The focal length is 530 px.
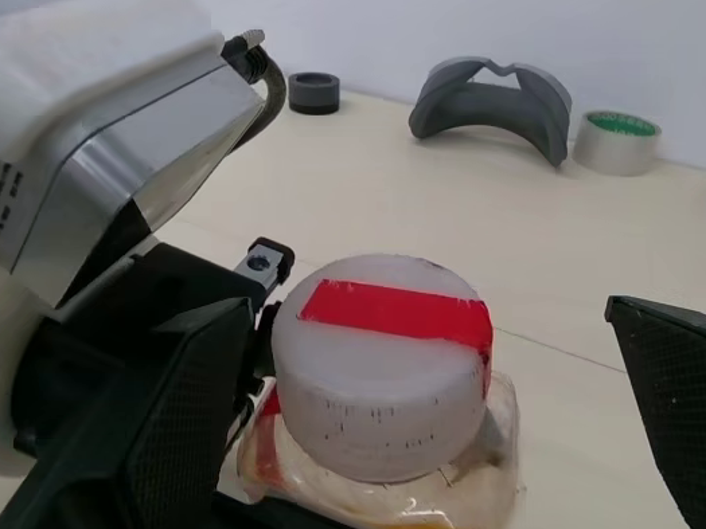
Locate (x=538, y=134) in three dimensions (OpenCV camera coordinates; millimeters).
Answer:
(205, -143, 579)

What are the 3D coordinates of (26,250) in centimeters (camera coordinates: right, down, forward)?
(-5.0, -0.2, 8.3)

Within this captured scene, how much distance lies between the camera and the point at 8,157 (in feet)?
0.241

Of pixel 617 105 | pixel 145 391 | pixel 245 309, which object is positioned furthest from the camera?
pixel 617 105

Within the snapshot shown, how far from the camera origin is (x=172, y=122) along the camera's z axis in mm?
83

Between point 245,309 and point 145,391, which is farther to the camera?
point 245,309

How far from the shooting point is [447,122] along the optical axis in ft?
1.983

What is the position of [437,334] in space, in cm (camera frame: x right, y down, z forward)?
(1.6, 1.3, 10.0)

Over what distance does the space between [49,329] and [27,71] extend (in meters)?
0.058

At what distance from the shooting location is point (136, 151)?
77 mm

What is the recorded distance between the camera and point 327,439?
0.319 ft

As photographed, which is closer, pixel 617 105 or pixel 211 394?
pixel 211 394

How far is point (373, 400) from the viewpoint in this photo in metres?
0.090

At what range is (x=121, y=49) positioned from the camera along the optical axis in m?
0.080

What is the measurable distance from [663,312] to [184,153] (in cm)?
8.0

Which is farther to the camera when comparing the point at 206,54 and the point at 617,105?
the point at 617,105

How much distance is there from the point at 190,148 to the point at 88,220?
0.060 feet

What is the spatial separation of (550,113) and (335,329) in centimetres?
53.7

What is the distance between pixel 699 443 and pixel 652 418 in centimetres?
1.3

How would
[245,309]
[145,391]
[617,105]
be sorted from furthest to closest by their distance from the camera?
[617,105]
[245,309]
[145,391]

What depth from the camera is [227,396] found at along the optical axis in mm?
86

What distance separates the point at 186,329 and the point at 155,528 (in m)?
0.026

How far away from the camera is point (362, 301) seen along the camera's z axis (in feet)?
0.352
